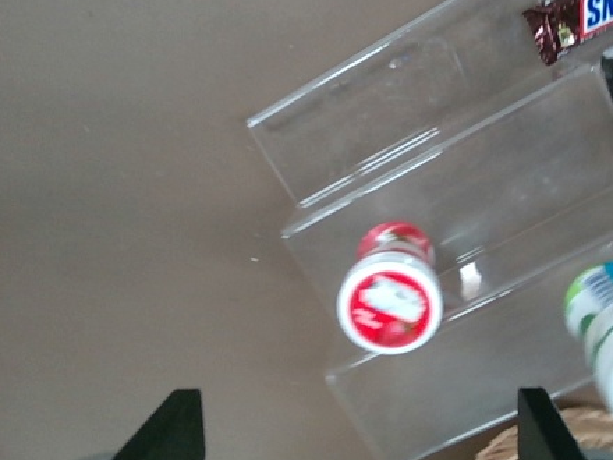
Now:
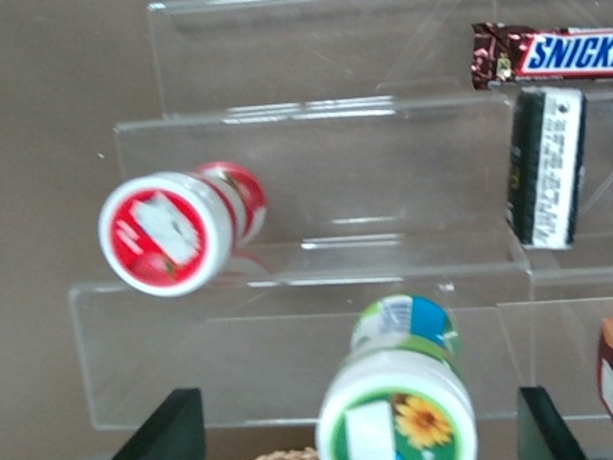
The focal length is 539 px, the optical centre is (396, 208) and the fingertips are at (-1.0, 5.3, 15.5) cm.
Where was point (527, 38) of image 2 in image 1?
[577, 3]
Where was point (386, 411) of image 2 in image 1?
out of view
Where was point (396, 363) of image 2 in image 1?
out of view
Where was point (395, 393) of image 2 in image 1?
out of view
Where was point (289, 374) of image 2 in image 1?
[523, 367]
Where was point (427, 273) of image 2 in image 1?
[599, 242]
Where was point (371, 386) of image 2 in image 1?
out of view
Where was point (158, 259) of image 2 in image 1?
[396, 325]
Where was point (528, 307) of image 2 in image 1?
out of view
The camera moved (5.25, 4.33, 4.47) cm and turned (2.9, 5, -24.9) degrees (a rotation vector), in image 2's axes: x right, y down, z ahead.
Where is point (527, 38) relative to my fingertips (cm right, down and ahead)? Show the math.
Match in image 1: (577, 3)
Lens distortion: small
Without the rotation = (577, 3) rotated by (-2.9, -5, 24.9) degrees = (585, 119)
Disparity in y = 119 - 38 = 81 px
Pixels from centre = 119 - 208 = -89 px
Depth = (focal length · move down - pixels from centre · move ahead) / disparity = (539 · 4.33 - (-89) · 4.47) / 81 = (2333.87 - (-397.83)) / 81 = 2731.7 / 81 = 33.7 cm
Right of the camera = (x - centre x) · depth / focal length = (527 - 396) · 33.7 / 539 = 8.2 cm
Down from the camera = (y - centre y) · depth / focal length = (38 - 208) · 33.7 / 539 = -10.6 cm
Offset = (right, down, depth) - fingertips = (8.2, -10.6, 33.7) - (-1.0, 5.3, 15.5) = (9.2, -15.9, 18.2) cm
Between the fingers? no
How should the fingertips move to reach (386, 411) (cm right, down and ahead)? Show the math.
Match in image 1: out of view, so can't triangulate
Depth by eye ≈ 17.9 cm
Right of the camera = (x - centre x) · depth / focal length = (386 - 396) · 17.9 / 539 = -0.3 cm
Down from the camera = (y - centre y) · depth / focal length = (411 - 208) · 17.9 / 539 = 6.7 cm
Offset = (right, down, depth) - fingertips = (-0.3, 6.7, 17.9) - (-1.0, 5.3, 15.5) = (0.7, 1.4, 2.4) cm
Between the fingers? no
